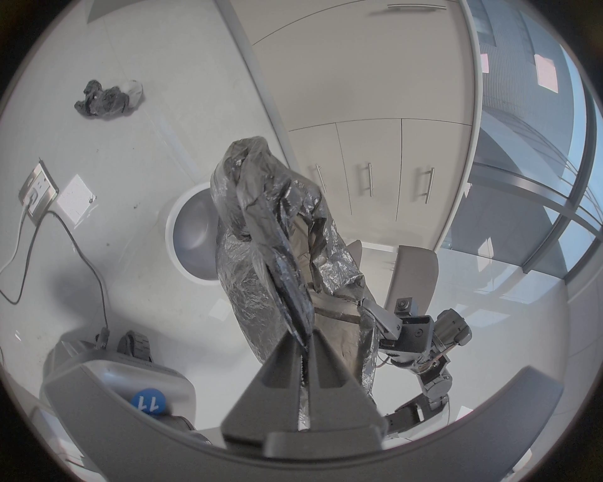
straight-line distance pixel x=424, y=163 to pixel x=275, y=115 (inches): 24.3
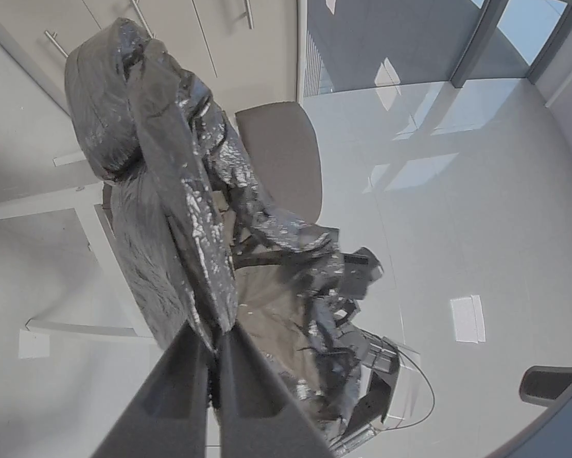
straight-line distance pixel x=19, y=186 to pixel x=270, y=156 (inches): 27.0
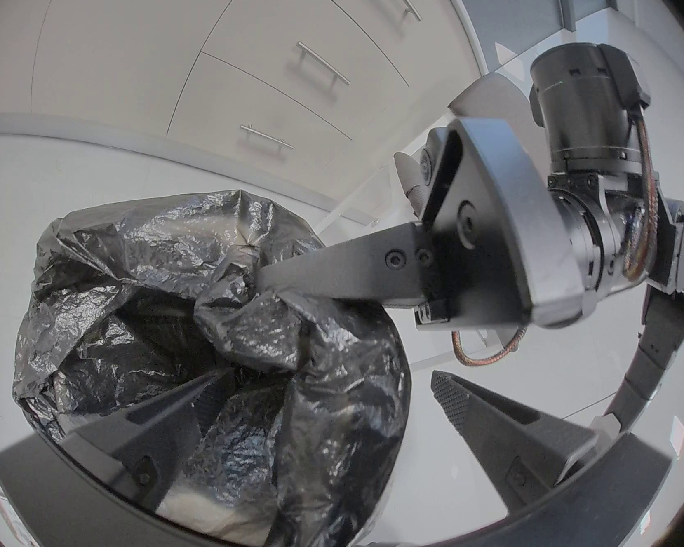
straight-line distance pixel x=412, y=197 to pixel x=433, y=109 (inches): 21.6
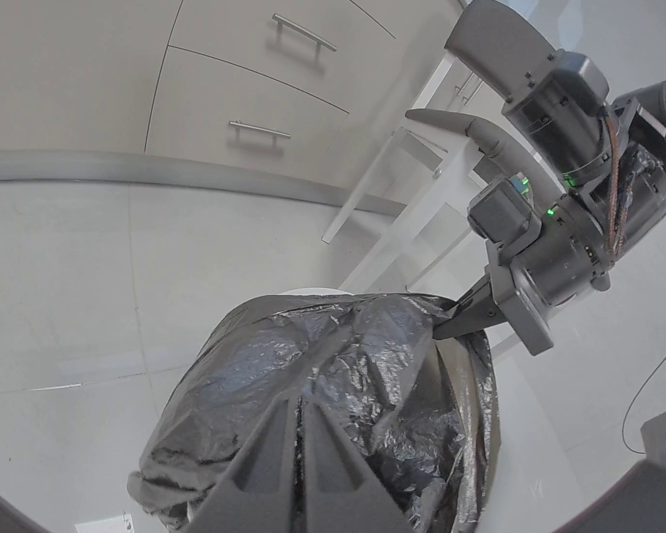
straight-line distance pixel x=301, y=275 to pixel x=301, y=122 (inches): 14.4
